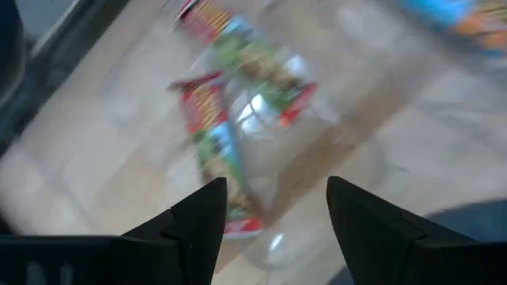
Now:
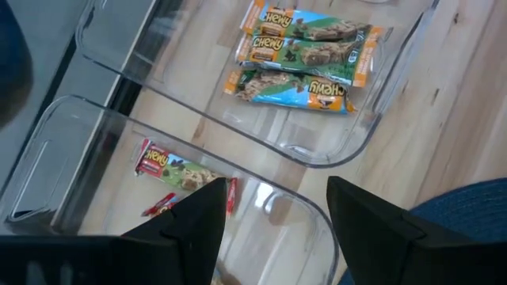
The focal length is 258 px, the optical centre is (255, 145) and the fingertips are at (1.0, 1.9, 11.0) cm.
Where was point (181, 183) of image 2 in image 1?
[238, 63]
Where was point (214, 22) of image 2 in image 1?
out of view
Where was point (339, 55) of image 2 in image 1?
out of view
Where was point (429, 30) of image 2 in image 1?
out of view
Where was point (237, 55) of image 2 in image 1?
out of view
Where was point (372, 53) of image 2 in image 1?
out of view
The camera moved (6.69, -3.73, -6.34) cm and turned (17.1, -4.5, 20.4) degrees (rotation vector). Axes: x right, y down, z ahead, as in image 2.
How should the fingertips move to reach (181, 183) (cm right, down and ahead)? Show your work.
In image 1: (238, 63)
Lens distortion: small
Corrected for the turn = (238, 63) rotated by (-17.1, 4.5, -20.4) degrees = (245, 148)
Parallax in x = 245 - 181 = 64 px
Pixels from centre = 245 - 255 = -10 px
Depth = (focal length * move right - pixels from centre * move ahead) / parallax = (258 * 6.69 - (-10) * (-6.34)) / 64 = (1726.02 - 63.4) / 64 = 1662.62 / 64 = 26.0 cm
Right of the camera = (x - centre x) * depth / focal length = (181 - 255) * 26.0 / 258 = -7.5 cm
Down from the camera = (y - centre y) * depth / focal length = (183 - 145) * 26.0 / 258 = 3.8 cm
From the fingertips = (right, down, depth) - fingertips = (-7.5, 3.8, 26.0) - (1.0, 1.9, 11.0) = (-8.5, 1.9, 15.0) cm
If I closed now, would that point be between the fingertips? no
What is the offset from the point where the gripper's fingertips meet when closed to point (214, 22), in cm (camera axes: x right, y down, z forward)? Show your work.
In image 1: out of view, so can't triangulate
Estimated depth: about 31.1 cm
Right of the camera = (x - centre x) * depth / focal length = (214 - 255) * 31.1 / 258 = -4.9 cm
Down from the camera = (y - centre y) * depth / focal length = (22 - 145) * 31.1 / 258 = -14.8 cm
From the fingertips = (right, down, depth) - fingertips = (-4.9, -14.8, 31.1) - (1.0, 1.9, 11.0) = (-5.9, -16.7, 20.1) cm
If I closed now, would that point be between the fingertips? no
